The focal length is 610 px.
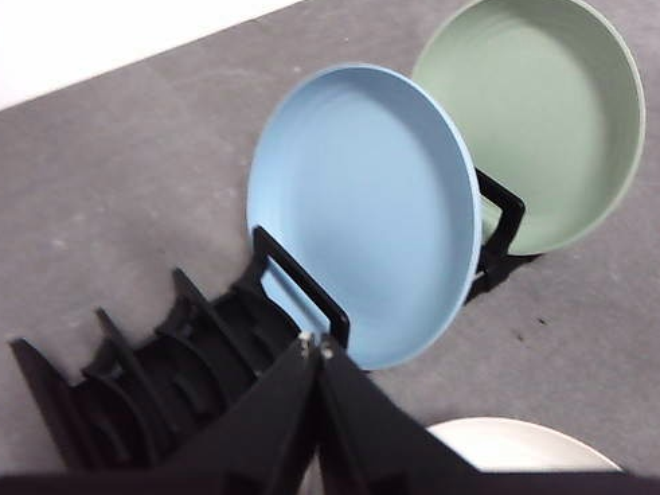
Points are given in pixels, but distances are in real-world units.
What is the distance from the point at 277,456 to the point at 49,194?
1.799 ft

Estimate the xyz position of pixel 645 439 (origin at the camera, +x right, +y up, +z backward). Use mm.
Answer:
(207, -125, -410)

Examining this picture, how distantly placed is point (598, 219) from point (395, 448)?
389 mm

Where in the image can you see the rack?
[171, 371]

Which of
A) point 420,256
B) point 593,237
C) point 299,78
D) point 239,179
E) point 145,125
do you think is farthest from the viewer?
point 299,78

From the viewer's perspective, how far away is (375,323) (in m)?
0.415

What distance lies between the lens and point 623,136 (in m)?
0.421

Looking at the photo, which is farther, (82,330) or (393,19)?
(393,19)

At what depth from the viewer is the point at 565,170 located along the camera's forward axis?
1.506 feet

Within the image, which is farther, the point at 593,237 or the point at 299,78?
the point at 299,78

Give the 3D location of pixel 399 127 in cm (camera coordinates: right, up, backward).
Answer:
(4.5, 7.7, -39.1)

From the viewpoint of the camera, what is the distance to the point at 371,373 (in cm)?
44.4

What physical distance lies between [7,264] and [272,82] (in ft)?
1.099

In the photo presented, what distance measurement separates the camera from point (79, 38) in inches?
26.08

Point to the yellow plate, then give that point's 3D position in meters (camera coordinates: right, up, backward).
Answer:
(522, 445), at (0.120, -0.124, -0.389)

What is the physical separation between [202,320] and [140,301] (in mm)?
67

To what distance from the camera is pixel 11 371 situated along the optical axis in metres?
0.441

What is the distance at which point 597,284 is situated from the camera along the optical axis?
0.498m

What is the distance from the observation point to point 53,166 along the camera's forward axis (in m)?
0.589
